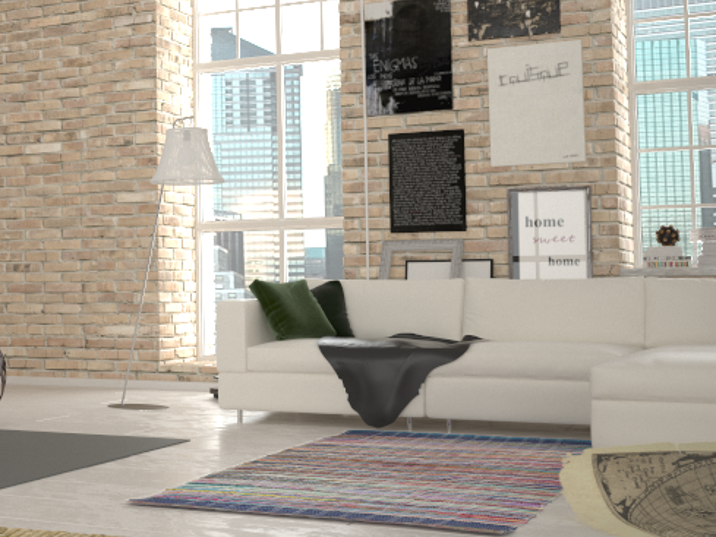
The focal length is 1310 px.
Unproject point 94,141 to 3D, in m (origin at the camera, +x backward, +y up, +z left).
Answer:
(-9.88, 0.98, 2.00)

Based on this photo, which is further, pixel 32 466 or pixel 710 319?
pixel 710 319

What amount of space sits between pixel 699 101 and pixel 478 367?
3345 millimetres

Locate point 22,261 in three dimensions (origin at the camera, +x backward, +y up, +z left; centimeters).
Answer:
(-1007, 5, 262)

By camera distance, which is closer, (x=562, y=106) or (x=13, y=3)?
(x=562, y=106)

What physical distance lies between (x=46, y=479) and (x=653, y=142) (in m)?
5.61

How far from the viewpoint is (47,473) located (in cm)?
508

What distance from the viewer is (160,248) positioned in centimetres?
974

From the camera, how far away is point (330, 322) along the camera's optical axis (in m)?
7.65

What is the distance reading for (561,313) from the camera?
742cm

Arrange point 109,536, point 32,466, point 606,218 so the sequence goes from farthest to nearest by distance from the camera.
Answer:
point 606,218, point 32,466, point 109,536

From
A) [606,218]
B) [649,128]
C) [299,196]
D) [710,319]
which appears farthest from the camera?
[299,196]

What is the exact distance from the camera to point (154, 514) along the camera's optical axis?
426 cm

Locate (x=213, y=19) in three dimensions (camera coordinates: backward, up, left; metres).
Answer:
(-10.33, 1.98, 1.13)

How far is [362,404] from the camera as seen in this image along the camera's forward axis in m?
6.95

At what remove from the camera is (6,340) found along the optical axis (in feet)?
33.1

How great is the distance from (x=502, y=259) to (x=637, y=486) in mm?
4495

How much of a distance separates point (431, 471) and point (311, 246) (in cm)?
480

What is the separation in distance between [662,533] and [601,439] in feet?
4.55

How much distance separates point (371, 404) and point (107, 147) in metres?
3.85

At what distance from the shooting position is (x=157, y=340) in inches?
382

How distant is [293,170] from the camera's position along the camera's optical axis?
1011 cm

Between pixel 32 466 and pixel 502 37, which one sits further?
pixel 502 37
